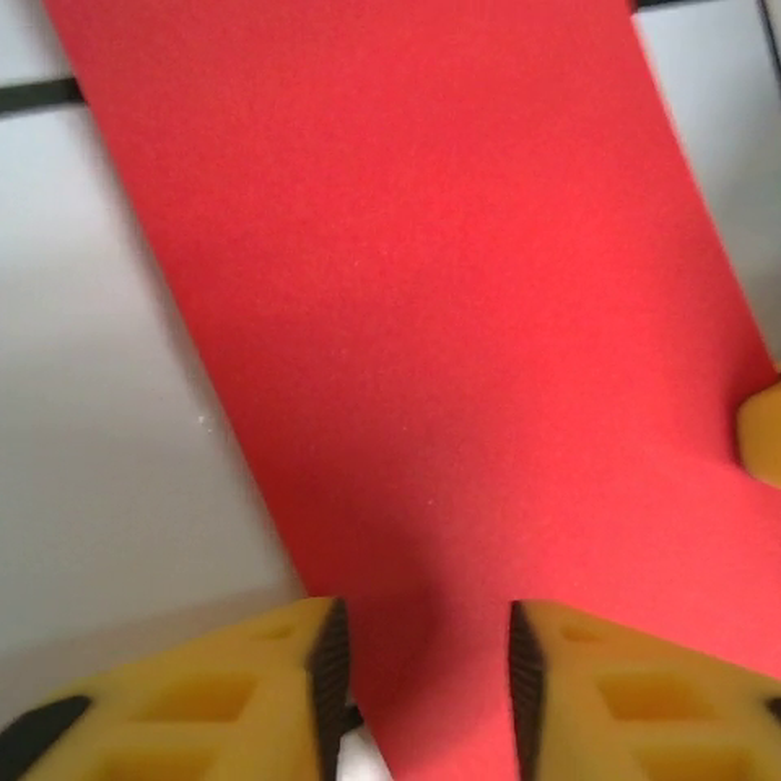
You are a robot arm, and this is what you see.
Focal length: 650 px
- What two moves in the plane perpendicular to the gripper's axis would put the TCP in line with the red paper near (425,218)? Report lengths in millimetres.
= left by 1 / up by 51
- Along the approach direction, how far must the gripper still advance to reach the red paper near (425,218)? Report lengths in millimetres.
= 41
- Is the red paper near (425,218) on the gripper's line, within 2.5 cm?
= no
